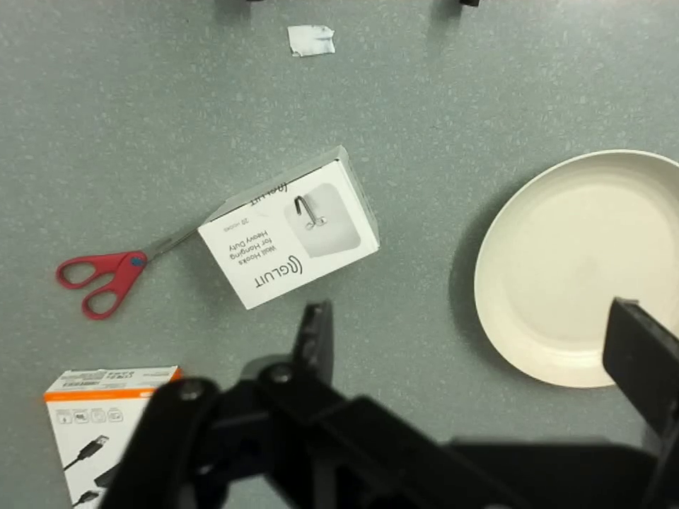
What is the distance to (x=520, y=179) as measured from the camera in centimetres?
51.4

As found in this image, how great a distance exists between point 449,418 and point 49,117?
52.4cm

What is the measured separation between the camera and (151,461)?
9.1 centimetres

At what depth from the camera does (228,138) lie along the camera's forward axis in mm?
510

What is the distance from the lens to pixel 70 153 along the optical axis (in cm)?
52.1

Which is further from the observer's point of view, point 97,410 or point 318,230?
point 97,410

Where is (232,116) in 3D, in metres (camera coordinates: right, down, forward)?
(-0.102, -0.132, 0.504)

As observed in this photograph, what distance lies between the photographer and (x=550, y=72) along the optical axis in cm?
47.8

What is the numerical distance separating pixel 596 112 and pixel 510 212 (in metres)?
0.125

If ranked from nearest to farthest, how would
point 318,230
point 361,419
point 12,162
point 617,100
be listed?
point 361,419 → point 318,230 → point 617,100 → point 12,162

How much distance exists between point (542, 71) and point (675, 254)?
0.786 ft

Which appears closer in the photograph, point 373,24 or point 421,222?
point 373,24

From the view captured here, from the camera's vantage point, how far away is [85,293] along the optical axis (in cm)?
56.7

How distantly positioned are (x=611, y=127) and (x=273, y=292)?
360 mm

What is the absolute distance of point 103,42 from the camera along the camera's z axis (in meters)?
0.487

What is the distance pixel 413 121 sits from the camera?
0.498 m

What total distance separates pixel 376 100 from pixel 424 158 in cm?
7.2

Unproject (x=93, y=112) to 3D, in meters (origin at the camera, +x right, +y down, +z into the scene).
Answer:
(-0.233, -0.136, 0.508)

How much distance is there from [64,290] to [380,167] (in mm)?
358

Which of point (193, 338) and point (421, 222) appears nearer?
point (421, 222)

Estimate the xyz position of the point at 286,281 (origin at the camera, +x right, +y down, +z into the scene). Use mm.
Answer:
(-46, 24, 457)

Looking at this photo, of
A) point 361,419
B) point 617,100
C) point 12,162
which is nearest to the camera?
point 361,419

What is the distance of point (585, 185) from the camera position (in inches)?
19.95
